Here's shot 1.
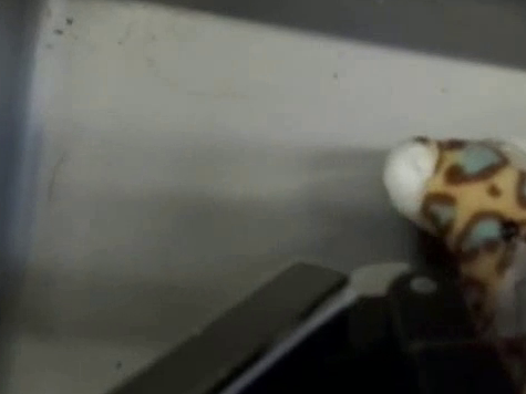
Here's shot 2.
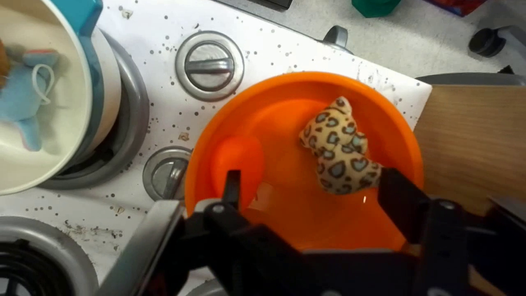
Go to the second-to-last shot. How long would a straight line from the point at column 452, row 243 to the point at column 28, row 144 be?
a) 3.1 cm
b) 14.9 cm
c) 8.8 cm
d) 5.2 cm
c) 8.8 cm
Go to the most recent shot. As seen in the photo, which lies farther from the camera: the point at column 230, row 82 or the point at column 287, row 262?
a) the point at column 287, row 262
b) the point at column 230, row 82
b) the point at column 230, row 82
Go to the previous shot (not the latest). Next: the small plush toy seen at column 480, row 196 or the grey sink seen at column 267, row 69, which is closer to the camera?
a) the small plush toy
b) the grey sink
a) the small plush toy
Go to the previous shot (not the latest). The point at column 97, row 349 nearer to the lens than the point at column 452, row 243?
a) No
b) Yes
a) No
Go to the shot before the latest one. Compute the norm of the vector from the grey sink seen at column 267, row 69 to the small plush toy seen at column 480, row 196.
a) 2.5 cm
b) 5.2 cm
b) 5.2 cm
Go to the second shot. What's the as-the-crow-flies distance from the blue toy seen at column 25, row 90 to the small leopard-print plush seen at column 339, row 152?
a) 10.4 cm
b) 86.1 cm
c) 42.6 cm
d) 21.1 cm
d) 21.1 cm
